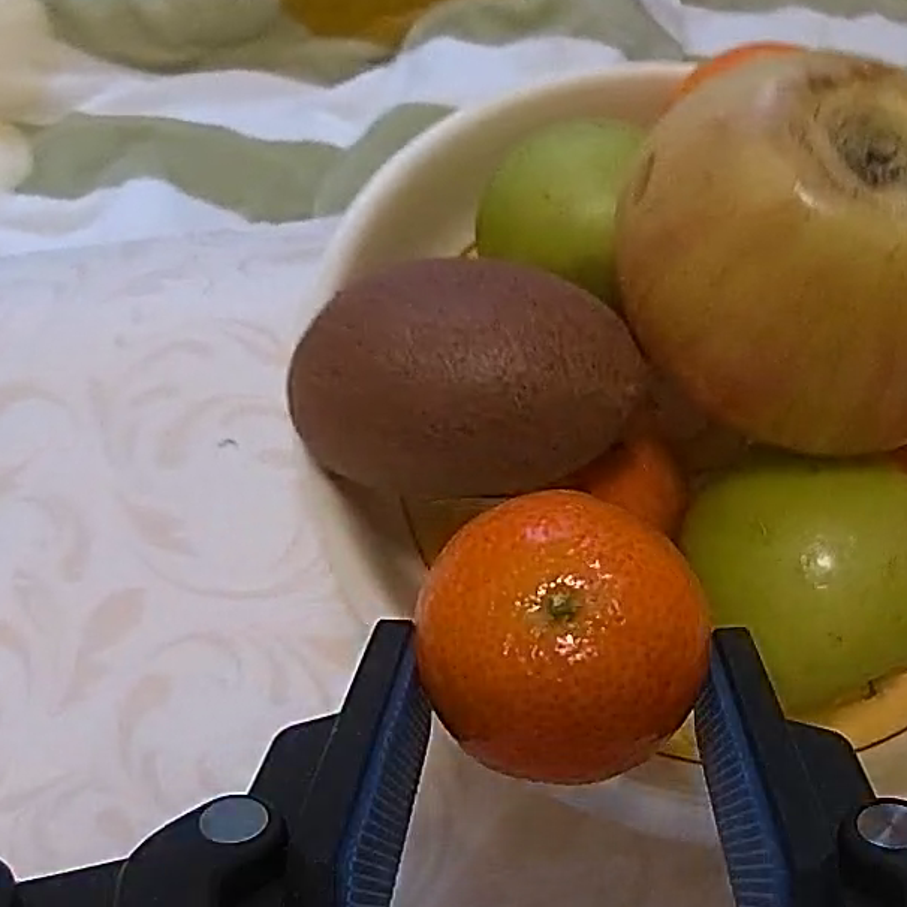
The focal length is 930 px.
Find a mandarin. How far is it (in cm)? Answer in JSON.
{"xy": [563, 636], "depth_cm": 10.2}
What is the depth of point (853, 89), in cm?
13.7
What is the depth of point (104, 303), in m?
0.224
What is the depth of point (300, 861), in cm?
7.4
